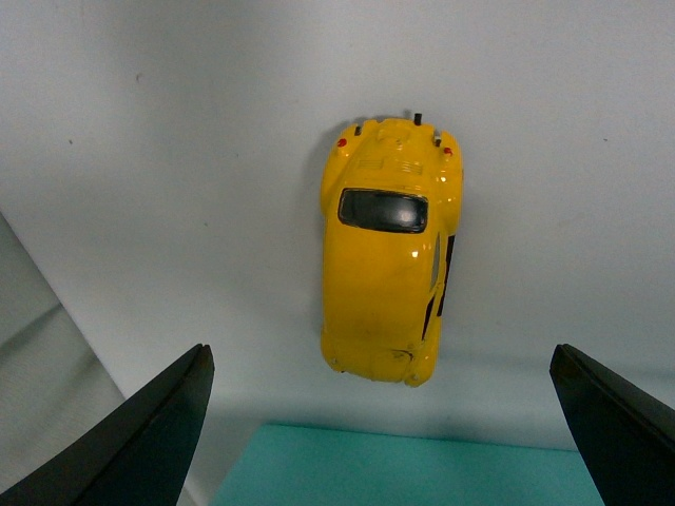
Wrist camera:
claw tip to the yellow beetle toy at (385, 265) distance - 1 inch
